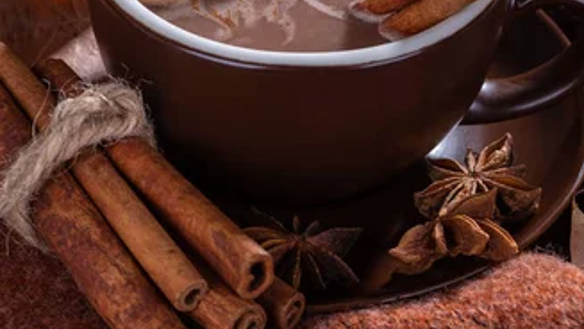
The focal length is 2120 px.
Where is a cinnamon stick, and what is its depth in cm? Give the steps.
Location: (188, 210)
Endpoints: (49, 67), (265, 288)
Size in the image = sqrt((265 - 49)**2 + (288 - 67)**2) = 309 px
Physical size ~ 7.7 cm
Depth = focal length * physical size / size in the image = 2120 * 7.7 / 309 = 52.8 cm
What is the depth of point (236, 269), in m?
0.517
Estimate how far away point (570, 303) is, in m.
0.531
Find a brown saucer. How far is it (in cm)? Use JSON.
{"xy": [533, 145], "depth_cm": 58.9}
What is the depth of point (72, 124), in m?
0.535
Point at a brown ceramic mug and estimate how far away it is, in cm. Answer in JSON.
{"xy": [329, 90], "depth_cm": 52.0}
